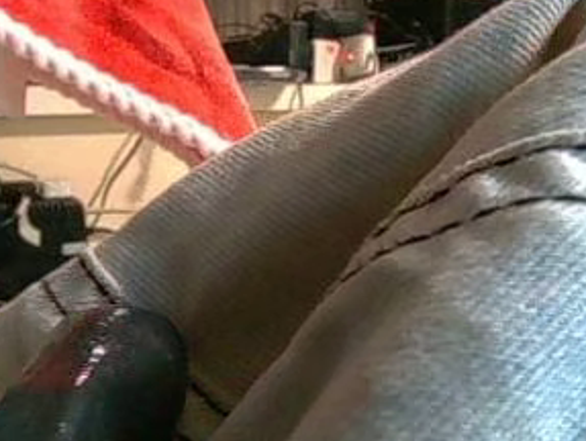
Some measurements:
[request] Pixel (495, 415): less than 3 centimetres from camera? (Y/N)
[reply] N
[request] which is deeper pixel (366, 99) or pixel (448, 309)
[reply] Pixel (366, 99)
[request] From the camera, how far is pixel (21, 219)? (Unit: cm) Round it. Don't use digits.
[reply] Eighty centimetres
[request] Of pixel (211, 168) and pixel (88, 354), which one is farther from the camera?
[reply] Pixel (211, 168)
